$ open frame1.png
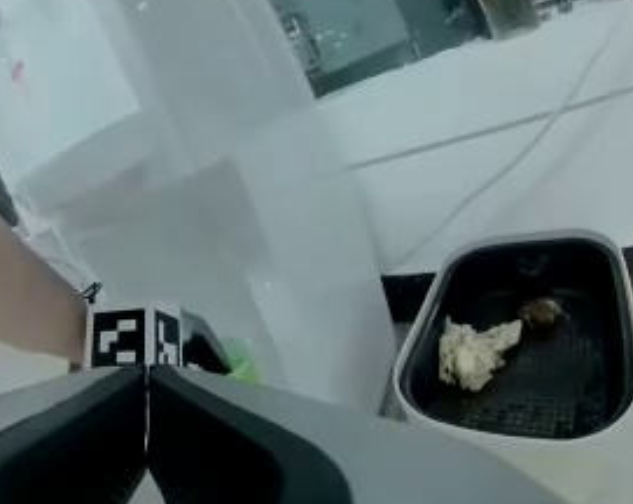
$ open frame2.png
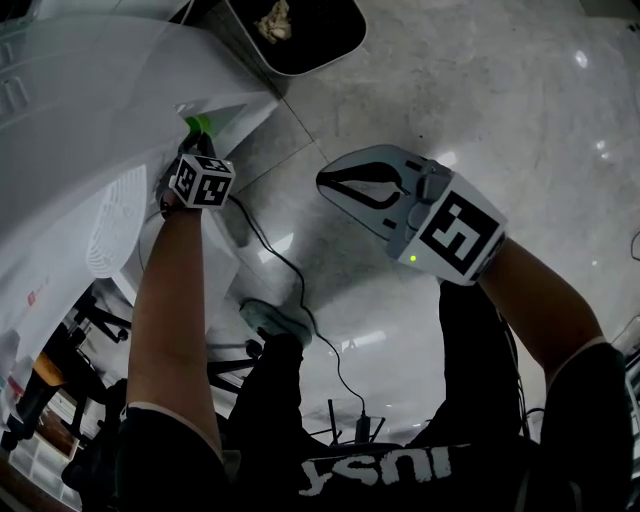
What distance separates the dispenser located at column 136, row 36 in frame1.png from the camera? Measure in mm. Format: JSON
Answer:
{"value_mm": 170}
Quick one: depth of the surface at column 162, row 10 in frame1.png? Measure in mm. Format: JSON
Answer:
{"value_mm": 194}
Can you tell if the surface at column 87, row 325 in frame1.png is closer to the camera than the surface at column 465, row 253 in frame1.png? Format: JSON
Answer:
{"value": true}
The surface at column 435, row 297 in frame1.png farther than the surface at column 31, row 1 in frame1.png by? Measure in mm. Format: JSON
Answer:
{"value_mm": 171}
